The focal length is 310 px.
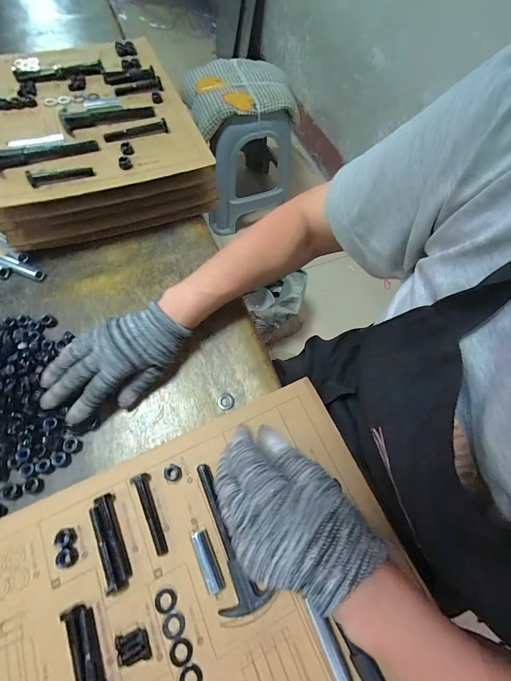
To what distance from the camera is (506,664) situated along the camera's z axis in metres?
0.186

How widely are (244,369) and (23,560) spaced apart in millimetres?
283

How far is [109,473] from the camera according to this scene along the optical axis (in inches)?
12.72

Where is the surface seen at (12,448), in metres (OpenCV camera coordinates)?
(-0.258, 0.115, 0.326)

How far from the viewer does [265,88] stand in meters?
1.155

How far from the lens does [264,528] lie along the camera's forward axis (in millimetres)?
194

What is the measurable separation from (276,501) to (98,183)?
1.380 feet

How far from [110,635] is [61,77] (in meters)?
0.741

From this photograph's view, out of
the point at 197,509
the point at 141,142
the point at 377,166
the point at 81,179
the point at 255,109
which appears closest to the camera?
the point at 377,166

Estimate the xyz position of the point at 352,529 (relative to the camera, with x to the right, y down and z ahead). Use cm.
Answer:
(6.3, 12.3, 20.0)

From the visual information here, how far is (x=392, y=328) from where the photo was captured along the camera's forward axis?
24.3 cm

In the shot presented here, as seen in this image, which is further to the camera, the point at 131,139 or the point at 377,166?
the point at 131,139

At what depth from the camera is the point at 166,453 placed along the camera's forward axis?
1.087ft

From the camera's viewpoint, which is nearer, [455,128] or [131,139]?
[455,128]

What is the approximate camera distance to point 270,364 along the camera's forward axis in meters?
0.392

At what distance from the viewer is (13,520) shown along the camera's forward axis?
302mm

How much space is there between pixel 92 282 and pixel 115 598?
36.8 cm

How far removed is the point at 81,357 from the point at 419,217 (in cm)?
35.1

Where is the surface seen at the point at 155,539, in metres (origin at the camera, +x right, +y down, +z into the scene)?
(-0.095, 0.191, 0.294)

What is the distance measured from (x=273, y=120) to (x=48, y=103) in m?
0.927

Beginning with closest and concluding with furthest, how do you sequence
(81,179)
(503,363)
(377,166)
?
(503,363) < (377,166) < (81,179)

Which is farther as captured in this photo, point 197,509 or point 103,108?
point 103,108

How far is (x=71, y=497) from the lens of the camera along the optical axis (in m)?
0.313
